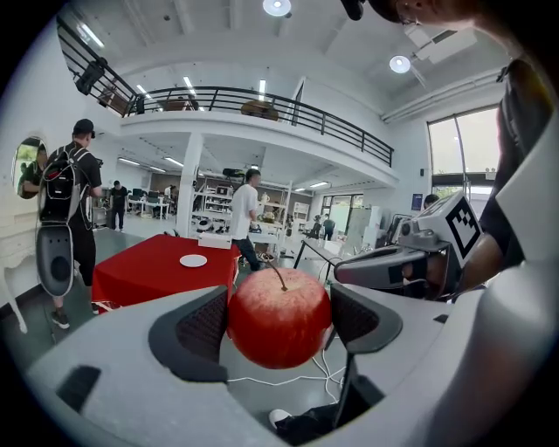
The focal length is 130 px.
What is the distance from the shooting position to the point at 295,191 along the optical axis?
5956 mm

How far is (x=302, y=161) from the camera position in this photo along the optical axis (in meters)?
3.718

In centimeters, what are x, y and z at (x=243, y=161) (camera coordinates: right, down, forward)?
(-134.7, -225.1, 459.8)

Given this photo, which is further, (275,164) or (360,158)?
(275,164)

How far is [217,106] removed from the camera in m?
2.231

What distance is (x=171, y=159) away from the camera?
3.514 m

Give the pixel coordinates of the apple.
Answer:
(279, 317)

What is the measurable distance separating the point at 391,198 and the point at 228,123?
4.871m

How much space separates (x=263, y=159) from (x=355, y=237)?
408.7cm

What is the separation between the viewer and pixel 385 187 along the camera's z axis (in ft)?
11.919

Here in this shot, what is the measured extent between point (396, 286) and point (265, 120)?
3.014 metres

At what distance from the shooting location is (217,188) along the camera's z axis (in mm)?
2618

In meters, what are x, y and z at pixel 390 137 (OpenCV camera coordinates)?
(3.916, -2.972, 3.322)

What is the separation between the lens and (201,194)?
242.4 cm

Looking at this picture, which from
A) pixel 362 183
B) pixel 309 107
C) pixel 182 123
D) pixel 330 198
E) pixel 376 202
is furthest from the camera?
pixel 330 198

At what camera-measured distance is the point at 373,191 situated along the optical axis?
4130 millimetres

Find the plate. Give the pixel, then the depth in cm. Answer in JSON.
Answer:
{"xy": [193, 261], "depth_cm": 67.1}

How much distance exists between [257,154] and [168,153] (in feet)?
11.997

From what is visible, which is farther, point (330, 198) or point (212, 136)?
point (330, 198)
